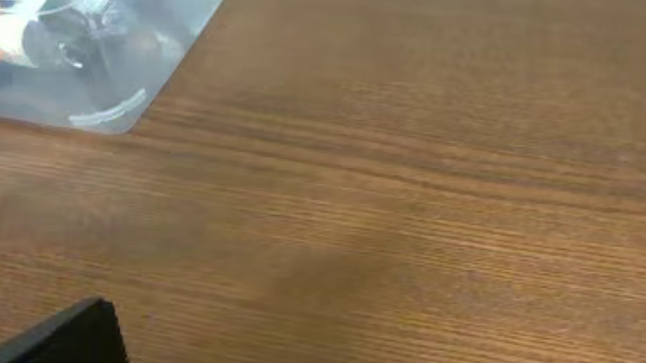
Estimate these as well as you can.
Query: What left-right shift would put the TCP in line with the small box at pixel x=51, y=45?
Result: My estimate is 15.3 centimeters to the left.
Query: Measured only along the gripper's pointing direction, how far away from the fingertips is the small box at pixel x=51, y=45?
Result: Close to 17.3 centimeters.
